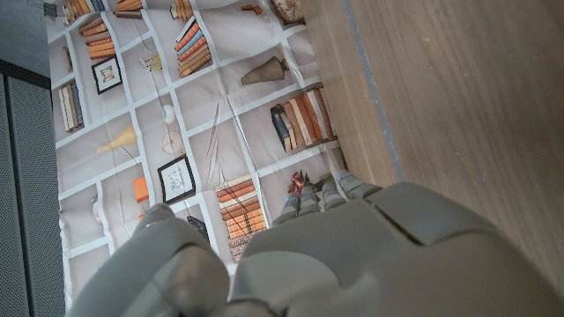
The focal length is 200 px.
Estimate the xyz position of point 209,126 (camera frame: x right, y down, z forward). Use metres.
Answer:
(-0.191, -0.095, 0.547)

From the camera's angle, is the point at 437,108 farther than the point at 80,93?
No

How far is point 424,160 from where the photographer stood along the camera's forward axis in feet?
0.604

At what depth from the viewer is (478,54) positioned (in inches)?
4.41

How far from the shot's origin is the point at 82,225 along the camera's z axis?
0.569 meters

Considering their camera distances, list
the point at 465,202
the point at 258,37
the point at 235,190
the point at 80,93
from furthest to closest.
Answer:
the point at 80,93, the point at 258,37, the point at 235,190, the point at 465,202

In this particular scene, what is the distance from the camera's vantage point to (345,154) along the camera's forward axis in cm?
47.6

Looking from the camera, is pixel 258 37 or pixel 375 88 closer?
pixel 375 88

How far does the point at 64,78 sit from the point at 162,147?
1.502ft

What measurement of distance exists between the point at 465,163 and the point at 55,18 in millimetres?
1194

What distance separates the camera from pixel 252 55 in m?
0.571

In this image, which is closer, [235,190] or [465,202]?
[465,202]

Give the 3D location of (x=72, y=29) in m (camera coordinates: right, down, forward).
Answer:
(-0.716, -0.431, 0.685)

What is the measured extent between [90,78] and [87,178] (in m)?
0.304

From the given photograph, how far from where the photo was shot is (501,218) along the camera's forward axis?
123 mm

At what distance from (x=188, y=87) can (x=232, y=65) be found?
0.143 metres

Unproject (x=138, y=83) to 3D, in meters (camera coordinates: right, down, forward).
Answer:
(-0.430, -0.229, 0.608)

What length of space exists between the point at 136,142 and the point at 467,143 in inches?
27.92

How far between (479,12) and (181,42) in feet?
2.303

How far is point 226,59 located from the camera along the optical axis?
57.3 cm

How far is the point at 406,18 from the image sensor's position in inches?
6.35

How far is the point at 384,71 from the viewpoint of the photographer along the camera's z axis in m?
0.212

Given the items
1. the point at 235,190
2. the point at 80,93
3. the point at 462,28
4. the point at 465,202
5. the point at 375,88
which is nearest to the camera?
the point at 462,28
